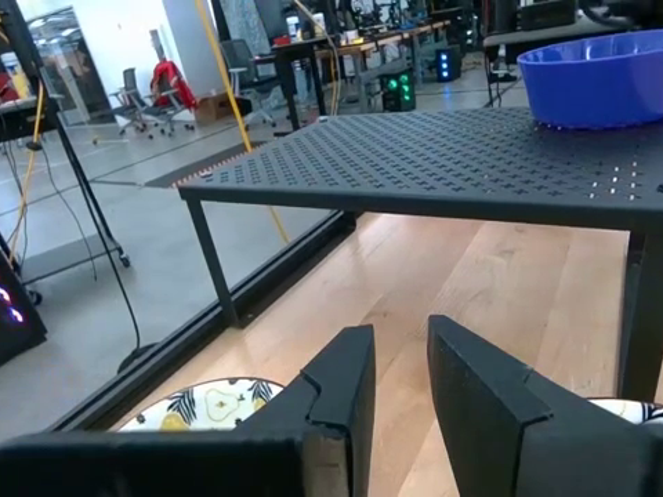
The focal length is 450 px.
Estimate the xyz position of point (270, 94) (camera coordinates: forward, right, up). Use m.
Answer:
(3.503, -0.472, 1.194)

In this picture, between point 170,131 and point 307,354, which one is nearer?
point 307,354

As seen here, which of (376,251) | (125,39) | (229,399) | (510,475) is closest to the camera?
(510,475)

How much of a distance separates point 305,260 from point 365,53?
9.998 feet

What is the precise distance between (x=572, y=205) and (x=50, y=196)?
12.718 feet

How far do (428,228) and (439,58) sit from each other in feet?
11.72

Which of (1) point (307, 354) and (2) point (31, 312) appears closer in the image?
(1) point (307, 354)

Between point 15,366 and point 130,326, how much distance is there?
1.464ft

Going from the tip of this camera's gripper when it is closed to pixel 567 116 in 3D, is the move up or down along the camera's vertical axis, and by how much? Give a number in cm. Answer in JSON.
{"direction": "up", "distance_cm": 10.7}

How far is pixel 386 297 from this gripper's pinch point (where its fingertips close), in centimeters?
29.7

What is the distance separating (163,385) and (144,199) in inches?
125.95

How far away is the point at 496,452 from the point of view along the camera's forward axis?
6.5 centimetres

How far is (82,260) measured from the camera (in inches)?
94.93

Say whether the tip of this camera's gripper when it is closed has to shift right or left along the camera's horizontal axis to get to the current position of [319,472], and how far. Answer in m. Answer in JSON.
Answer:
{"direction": "left", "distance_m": 0.017}

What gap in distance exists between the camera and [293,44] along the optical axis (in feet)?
10.21

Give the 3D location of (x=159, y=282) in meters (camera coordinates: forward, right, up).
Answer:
(2.228, -0.839, -0.167)

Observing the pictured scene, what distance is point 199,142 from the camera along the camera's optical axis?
375.6 centimetres

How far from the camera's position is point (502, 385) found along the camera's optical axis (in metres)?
0.07

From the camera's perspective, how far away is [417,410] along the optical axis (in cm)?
28.0

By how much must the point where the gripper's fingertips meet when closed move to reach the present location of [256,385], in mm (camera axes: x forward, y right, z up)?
(142, -57, -56)

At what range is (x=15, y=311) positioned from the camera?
1892 millimetres

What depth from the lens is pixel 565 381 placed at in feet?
0.91

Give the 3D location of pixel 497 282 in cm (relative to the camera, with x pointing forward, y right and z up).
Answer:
(38.9, 14.8, -3.0)

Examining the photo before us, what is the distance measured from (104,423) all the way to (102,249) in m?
2.46

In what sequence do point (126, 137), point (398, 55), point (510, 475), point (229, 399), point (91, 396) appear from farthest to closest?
point (126, 137) > point (398, 55) > point (91, 396) > point (229, 399) > point (510, 475)

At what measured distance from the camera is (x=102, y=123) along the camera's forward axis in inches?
159.12

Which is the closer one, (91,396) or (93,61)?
(91,396)
